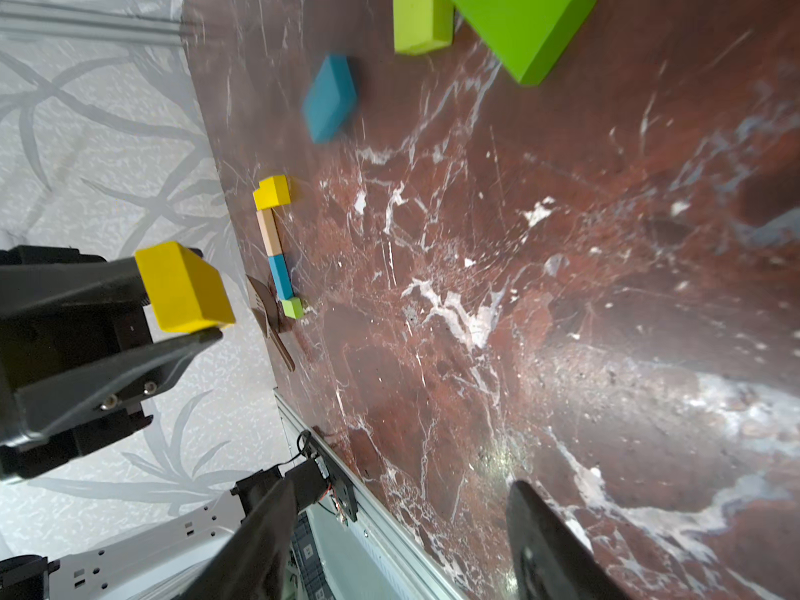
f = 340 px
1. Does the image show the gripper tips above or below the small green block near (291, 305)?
below
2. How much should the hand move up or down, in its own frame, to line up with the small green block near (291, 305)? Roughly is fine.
down 13 cm
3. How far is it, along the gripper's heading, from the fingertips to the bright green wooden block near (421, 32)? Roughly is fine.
around 13 cm
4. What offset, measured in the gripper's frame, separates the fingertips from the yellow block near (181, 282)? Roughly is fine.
left 8 cm, up 4 cm, forward 5 cm
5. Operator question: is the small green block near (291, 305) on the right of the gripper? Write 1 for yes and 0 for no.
0
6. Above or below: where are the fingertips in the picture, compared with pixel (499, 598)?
above
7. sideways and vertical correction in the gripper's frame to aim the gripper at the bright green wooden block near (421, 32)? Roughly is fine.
right 1 cm, up 12 cm
